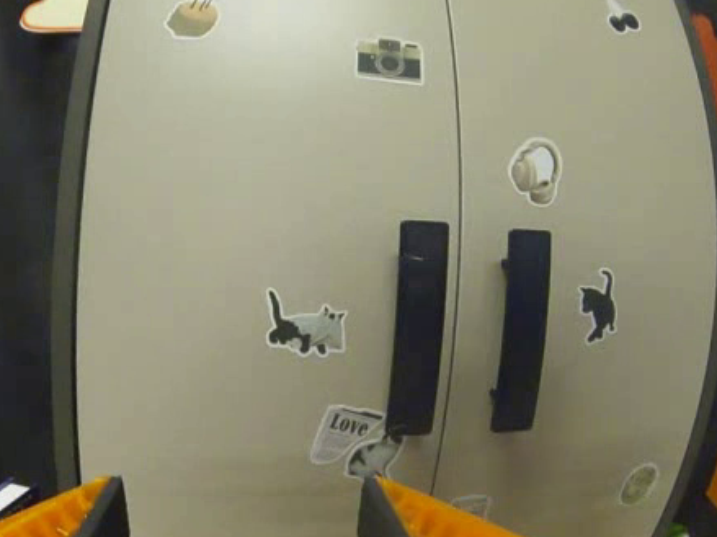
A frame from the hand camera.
### Estimate the camera's range to the spot at column 276, row 95. Answer in a sentence.
Measured from the camera, the spot at column 276, row 95 is 29.9 centimetres away.

### How far apart are the spot at column 343, row 17 and the spot at column 580, row 493 in real space, point to point? Answer in a sentence.
A string stretched from the spot at column 343, row 17 to the spot at column 580, row 493 would measure 42.5 centimetres.

### So is the spot at column 343, row 17 further from the camera than 39 centimetres, would you say?
no

